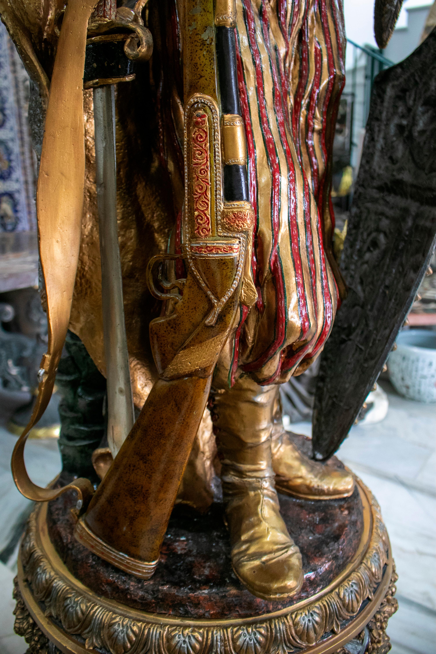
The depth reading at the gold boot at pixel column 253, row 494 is 106.1 centimeters.
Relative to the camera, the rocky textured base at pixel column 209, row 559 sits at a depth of 104.4 centimeters.
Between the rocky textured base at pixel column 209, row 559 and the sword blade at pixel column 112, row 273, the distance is 42.6 centimeters.
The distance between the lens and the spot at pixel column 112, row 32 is 87.2 centimeters.
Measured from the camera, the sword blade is 99.2 centimeters away.
